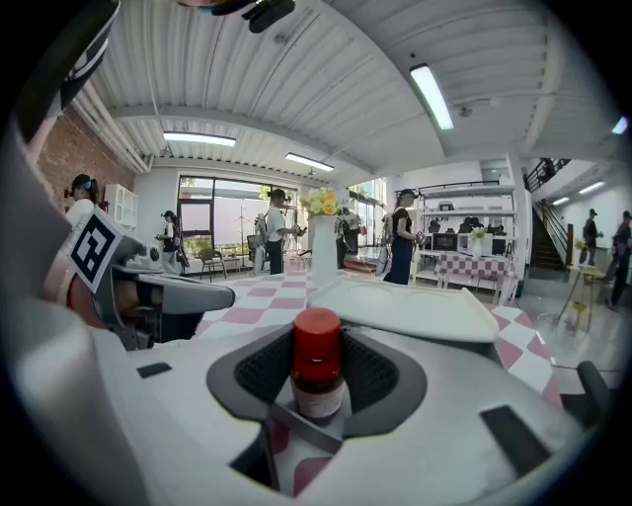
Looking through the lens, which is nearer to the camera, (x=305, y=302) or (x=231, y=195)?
(x=305, y=302)

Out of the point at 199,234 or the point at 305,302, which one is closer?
the point at 305,302

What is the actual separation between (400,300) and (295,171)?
15.522ft

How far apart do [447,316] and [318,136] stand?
334.5 centimetres

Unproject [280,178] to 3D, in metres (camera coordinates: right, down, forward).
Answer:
(-1.040, -2.103, 4.157)

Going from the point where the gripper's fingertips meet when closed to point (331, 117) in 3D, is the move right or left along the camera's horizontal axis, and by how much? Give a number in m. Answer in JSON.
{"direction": "right", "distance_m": 0.264}

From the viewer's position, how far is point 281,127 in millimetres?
2200

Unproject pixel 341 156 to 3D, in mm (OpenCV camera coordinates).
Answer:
(588, -2130, 3107)

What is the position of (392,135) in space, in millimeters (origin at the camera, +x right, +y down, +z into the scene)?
(1481, -2179, 2285)

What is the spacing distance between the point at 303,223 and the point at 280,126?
2.830m

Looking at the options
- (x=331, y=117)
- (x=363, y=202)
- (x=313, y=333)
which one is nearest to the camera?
(x=313, y=333)

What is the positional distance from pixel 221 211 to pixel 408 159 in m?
5.122

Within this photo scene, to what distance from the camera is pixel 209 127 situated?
1889 mm

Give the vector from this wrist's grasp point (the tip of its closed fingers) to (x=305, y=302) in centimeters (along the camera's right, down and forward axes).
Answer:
(-1.9, 8.6, 26.4)

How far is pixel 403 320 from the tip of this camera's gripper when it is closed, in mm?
122

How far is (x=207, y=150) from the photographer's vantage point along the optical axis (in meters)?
2.601

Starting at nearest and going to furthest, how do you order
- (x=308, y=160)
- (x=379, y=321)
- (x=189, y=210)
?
(x=379, y=321) → (x=308, y=160) → (x=189, y=210)

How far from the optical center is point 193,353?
0.524ft

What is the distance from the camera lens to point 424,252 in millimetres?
2639

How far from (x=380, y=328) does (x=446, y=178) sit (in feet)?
28.321

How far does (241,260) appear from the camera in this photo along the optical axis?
150.74 inches

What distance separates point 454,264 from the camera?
4.244 feet

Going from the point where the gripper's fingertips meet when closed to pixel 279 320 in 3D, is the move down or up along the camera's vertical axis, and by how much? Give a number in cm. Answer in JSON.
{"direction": "down", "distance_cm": 9.4}

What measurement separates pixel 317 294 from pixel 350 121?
295.8 cm

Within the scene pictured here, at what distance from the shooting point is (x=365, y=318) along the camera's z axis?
0.161 m

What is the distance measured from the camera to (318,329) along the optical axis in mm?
84

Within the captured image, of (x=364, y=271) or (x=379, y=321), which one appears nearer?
(x=379, y=321)
